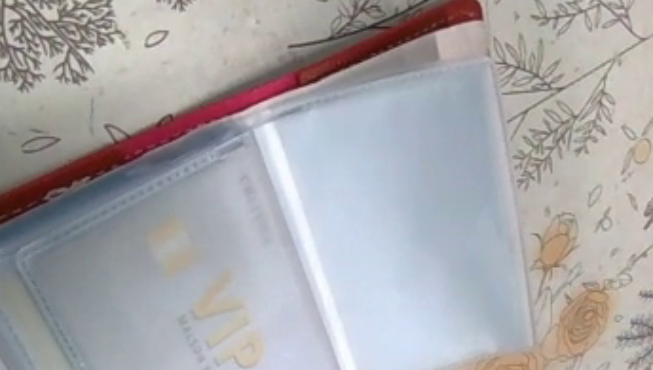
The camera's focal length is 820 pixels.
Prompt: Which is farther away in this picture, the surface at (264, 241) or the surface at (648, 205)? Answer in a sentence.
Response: As for the surface at (264, 241) and the surface at (648, 205), the farther away is the surface at (648, 205).

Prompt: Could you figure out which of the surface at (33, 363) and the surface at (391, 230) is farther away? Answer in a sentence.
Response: As for the surface at (33, 363) and the surface at (391, 230), the farther away is the surface at (391, 230).

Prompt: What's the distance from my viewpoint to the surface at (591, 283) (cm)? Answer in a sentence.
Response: The photo places the surface at (591, 283) at a depth of 28.4 centimeters.

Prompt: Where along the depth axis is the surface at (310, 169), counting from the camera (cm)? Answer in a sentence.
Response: Judging by eye, the surface at (310, 169) is 20.3 centimeters from the camera.

